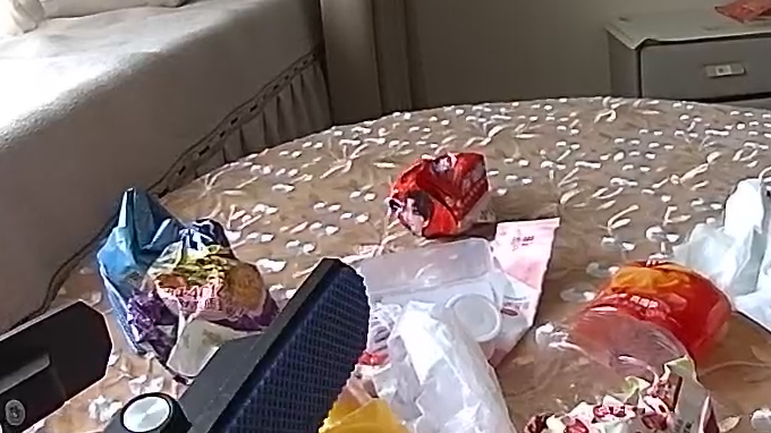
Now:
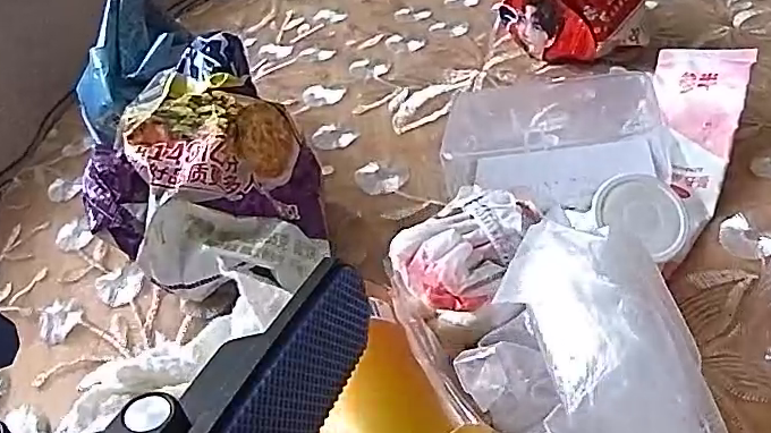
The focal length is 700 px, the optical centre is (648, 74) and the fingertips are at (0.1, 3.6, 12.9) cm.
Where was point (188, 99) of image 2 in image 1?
[195, 261]
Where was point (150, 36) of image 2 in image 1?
[155, 221]
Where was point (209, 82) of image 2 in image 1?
[207, 250]
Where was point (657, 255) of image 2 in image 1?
[480, 337]
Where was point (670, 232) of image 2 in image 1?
[490, 325]
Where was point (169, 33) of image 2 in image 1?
[169, 219]
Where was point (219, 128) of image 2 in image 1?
[219, 278]
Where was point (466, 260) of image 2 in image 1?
[374, 337]
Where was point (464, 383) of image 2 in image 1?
[377, 391]
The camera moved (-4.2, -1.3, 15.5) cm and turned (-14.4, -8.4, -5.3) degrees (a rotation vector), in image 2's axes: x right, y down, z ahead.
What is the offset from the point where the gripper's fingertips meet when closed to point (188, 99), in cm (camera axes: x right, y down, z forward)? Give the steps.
Match in image 1: (195, 261)
Lens distortion: too large to triangulate
Estimated depth: about 21.0 cm
Right of the camera: about -16.4 cm
Down from the camera: about 0.9 cm
From the fingertips = (right, down, depth) - fingertips = (-16.4, 0.9, 21.0) - (0.1, 3.6, 12.9) = (-16.5, -2.7, 8.1) cm
Between the fingers? no
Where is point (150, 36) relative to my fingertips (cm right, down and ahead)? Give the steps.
Match in image 1: (155, 221)
Lens distortion: too large to triangulate
Estimated depth: about 24.5 cm
Right of the camera: about -21.5 cm
Down from the camera: about -1.6 cm
From the fingertips = (right, down, depth) - fingertips = (-21.5, -1.6, 24.5) - (0.1, 3.6, 12.9) = (-21.6, -5.2, 11.6) cm
Between the fingers? no
